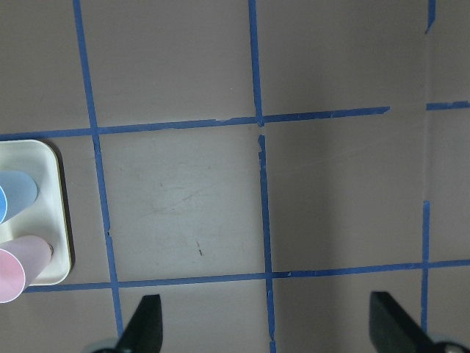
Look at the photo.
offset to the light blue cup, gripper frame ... left: 308 millimetres, up: 8 millimetres, forward: 297 millimetres
